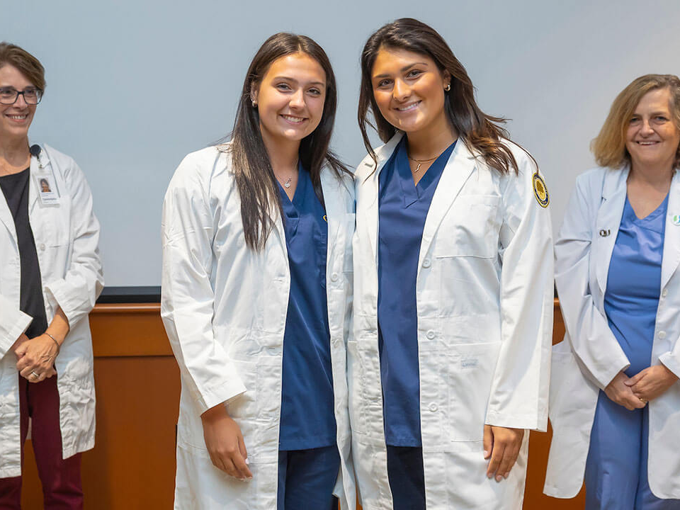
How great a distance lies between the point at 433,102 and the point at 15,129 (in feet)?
4.46

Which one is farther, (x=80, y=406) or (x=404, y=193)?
(x=80, y=406)

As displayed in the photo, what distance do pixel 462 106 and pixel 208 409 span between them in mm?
926

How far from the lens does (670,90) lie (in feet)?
6.71

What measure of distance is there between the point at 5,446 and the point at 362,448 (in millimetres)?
1184

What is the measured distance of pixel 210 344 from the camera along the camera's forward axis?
1.50 m

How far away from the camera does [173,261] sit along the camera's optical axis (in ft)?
5.02

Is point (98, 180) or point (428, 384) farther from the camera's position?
point (98, 180)

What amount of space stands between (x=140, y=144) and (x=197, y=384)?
5.33ft

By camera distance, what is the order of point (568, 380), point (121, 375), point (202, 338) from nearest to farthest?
point (202, 338) → point (568, 380) → point (121, 375)

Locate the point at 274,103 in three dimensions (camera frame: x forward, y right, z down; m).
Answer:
(1.59, -0.15, -0.35)

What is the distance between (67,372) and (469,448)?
133cm

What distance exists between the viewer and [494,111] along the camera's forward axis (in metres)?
2.93

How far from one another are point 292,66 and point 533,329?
2.64 feet

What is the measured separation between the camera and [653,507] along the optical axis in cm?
193

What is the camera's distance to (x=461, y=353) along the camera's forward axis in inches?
60.4

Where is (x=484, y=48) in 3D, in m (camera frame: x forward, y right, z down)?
(2.94, 0.61, -0.87)

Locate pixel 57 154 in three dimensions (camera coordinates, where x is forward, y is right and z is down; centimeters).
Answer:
(235, -95, -33)

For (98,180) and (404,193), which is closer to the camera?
(404,193)

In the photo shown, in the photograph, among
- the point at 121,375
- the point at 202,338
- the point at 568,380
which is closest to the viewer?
the point at 202,338

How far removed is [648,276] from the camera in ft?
6.42

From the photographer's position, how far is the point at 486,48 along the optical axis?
9.63 ft

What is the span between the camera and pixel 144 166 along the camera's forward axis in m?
2.85
